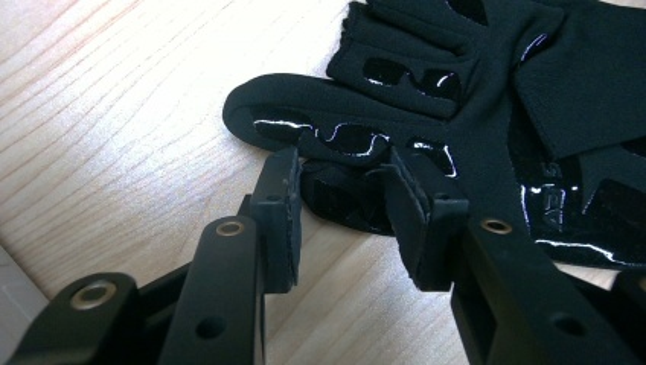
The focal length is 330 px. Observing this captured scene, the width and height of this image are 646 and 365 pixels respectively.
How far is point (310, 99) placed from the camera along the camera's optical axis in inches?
4.22

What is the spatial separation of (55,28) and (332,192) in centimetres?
10.9

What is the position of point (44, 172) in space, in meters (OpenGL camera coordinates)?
(-0.089, 0.003, -0.105)

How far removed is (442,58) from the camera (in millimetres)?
112

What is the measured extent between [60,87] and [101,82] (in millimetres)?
13

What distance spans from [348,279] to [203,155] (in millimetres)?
64

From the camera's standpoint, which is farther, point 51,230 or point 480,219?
point 51,230

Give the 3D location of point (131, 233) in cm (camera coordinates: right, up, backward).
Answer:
(-6.2, -1.6, -10.6)

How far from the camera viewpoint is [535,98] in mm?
111

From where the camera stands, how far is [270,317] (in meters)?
0.107

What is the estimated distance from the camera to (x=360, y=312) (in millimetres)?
110

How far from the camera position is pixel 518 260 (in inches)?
2.40

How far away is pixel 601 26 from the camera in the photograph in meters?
0.117

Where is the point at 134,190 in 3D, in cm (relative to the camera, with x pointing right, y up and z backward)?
(-6.2, -0.3, -10.7)

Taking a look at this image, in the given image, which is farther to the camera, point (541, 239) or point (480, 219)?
point (541, 239)

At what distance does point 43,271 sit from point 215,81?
81 mm

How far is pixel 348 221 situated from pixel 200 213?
4.9 centimetres

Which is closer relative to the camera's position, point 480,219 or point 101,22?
point 480,219

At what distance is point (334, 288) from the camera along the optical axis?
0.110 m

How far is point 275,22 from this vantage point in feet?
0.391

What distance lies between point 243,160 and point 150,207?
0.034 metres
